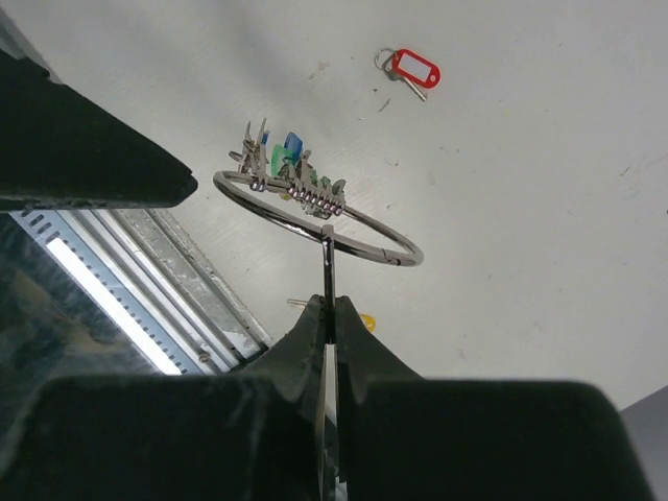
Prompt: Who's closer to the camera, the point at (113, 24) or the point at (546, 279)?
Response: the point at (113, 24)

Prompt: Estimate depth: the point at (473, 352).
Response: 18.7 inches

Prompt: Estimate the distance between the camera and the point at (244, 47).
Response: 14.2 inches

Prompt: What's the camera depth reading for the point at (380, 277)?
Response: 17.2 inches

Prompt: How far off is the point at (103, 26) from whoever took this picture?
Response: 13.7 inches

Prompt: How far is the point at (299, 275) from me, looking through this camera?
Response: 16.9 inches

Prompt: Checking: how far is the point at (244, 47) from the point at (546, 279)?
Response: 15.5 inches

